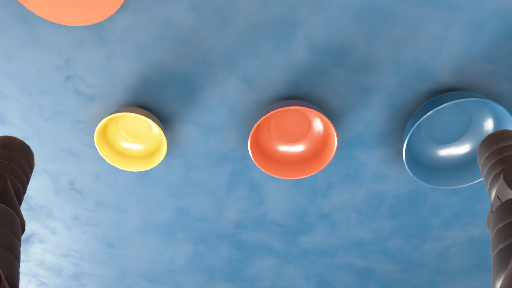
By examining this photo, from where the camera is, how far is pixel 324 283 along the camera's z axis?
2.433 ft

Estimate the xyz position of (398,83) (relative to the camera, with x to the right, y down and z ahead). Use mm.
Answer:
(158, -67, 543)

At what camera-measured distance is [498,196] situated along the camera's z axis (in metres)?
0.125

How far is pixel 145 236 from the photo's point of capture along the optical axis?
2.239ft

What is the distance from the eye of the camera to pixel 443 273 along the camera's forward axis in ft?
2.391

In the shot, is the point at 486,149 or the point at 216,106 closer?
the point at 486,149

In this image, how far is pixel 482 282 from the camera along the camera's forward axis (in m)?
0.741

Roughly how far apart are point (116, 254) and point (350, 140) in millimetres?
372

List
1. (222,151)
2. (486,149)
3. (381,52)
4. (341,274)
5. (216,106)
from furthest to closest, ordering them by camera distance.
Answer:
1. (341,274)
2. (222,151)
3. (216,106)
4. (381,52)
5. (486,149)

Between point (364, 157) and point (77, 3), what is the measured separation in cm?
36.7

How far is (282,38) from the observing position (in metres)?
0.512

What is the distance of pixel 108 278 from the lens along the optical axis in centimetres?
73.4

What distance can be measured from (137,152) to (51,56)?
142mm

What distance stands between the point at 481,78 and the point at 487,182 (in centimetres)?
45.3

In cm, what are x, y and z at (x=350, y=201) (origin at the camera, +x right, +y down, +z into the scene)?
(12.5, 7.6, 64.5)

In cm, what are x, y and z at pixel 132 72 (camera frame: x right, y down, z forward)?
(-13.5, -7.8, 53.5)

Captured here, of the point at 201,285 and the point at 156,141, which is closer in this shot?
the point at 156,141

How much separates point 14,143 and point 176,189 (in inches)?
19.53

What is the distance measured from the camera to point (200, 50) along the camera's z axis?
520 mm

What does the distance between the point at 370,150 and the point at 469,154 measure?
114 mm

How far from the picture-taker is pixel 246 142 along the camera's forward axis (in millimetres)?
589

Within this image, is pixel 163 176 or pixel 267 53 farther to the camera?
pixel 163 176

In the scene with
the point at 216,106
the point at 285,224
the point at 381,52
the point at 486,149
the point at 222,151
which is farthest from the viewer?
the point at 285,224
